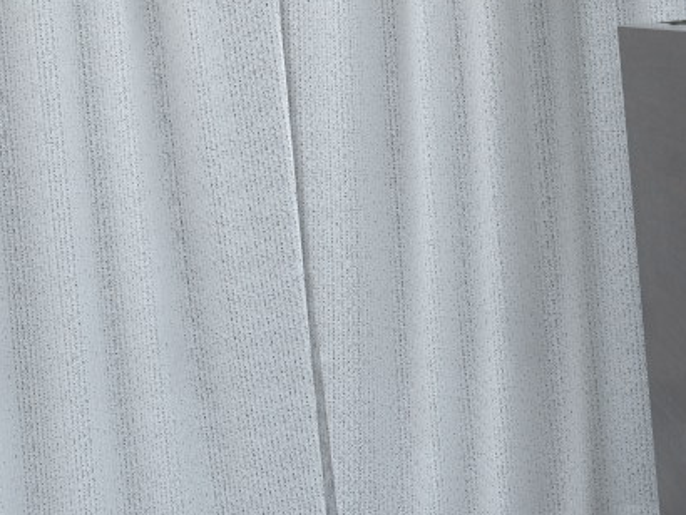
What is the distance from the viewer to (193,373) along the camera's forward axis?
2298 mm

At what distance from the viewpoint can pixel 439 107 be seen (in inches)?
90.0

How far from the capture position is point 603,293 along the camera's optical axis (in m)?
2.34

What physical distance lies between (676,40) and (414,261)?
3.41 feet

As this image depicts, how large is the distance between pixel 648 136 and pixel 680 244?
129 millimetres

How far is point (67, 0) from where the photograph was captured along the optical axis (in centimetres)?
222

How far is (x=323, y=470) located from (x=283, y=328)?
0.75 feet

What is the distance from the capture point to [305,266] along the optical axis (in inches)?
90.6

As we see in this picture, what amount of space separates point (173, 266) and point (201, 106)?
25 cm

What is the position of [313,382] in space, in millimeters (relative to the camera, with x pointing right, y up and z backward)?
(-45, -188, -2336)

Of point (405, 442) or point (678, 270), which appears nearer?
point (678, 270)

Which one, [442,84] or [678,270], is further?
[442,84]

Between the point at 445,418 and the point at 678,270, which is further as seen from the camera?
the point at 445,418

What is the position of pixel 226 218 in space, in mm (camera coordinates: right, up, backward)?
(-180, 62, -2312)

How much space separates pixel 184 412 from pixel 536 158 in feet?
2.19

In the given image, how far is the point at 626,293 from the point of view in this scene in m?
2.32

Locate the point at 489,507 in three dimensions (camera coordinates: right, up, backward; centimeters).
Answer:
(23, -38, -239)

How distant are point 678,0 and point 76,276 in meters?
1.03

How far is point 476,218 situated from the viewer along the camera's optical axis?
2.30 meters

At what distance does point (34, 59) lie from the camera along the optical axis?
7.42 feet

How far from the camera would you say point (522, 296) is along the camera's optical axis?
7.65 ft
